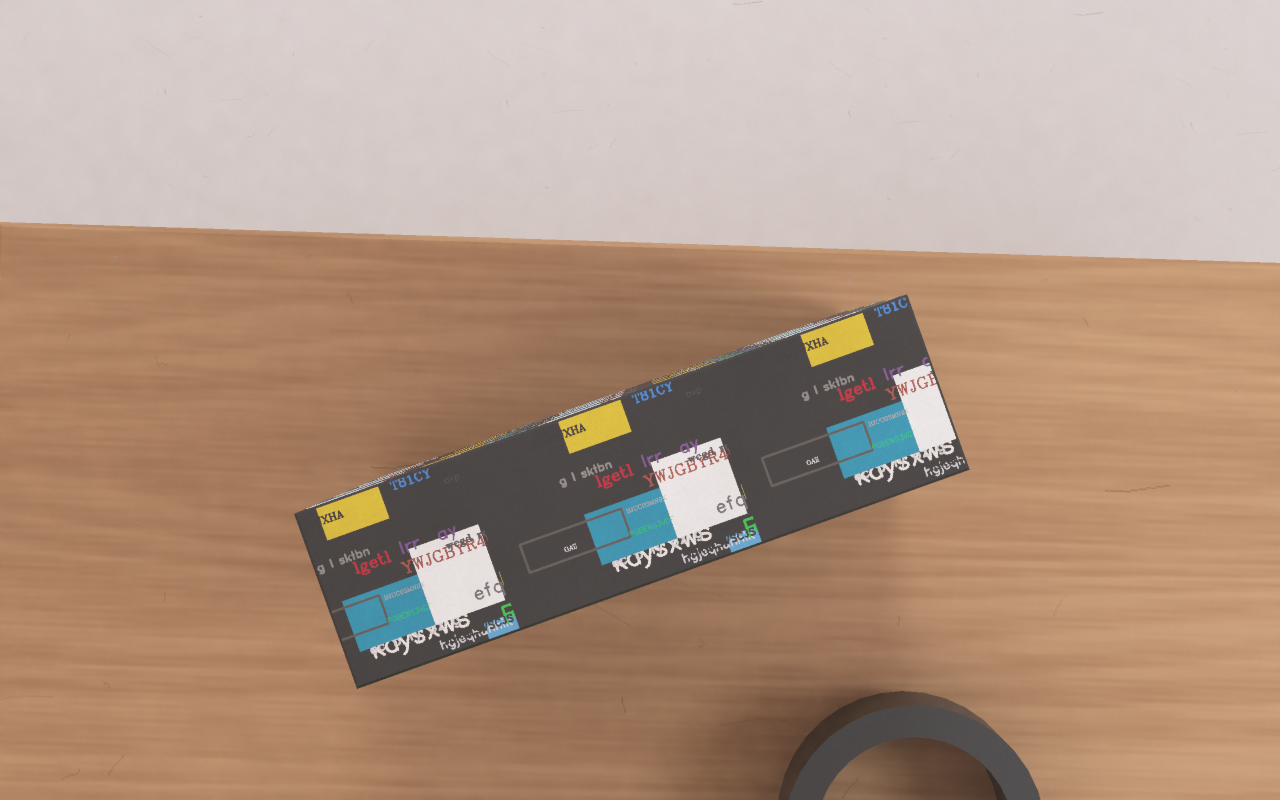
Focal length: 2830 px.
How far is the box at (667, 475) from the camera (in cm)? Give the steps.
Real size ≈ 19.7 cm
Opposite edges: (325, 598), (937, 379)
Apparent size = sqrt((937 - 325)^2 + (598 - 379)^2) = 650 px
Distance = focal length * real size / apparent size = 2830 * 19.7 / 650 = 85.8 cm
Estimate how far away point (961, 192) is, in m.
1.845
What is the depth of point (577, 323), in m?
1.128
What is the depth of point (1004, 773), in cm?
108.2
